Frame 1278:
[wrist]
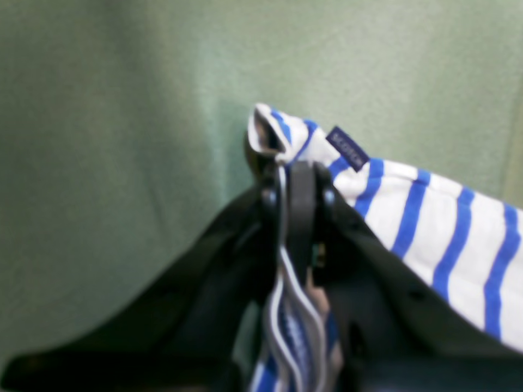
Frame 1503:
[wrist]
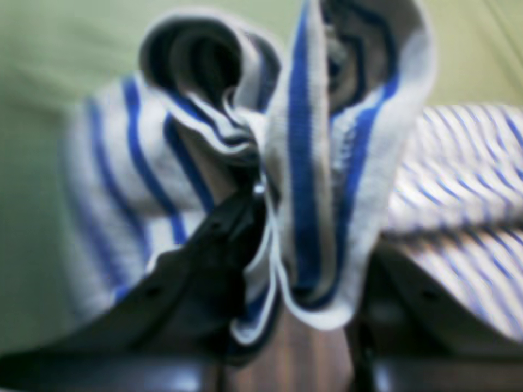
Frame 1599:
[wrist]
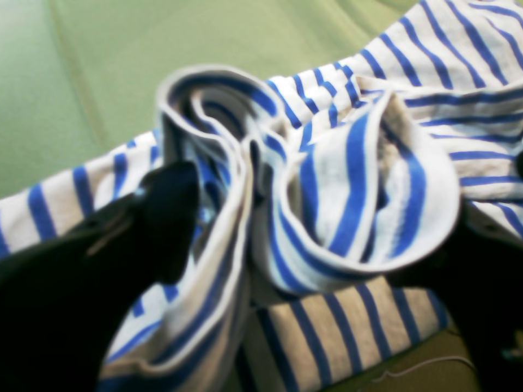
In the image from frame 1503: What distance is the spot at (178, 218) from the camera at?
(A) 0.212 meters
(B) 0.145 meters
(B)
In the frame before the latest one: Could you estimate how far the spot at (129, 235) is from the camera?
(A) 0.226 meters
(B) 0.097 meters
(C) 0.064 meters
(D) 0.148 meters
(D)
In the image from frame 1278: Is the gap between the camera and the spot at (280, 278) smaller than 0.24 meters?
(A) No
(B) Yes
(B)
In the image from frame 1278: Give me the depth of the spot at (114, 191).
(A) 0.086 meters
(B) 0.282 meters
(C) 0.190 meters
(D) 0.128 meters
(D)
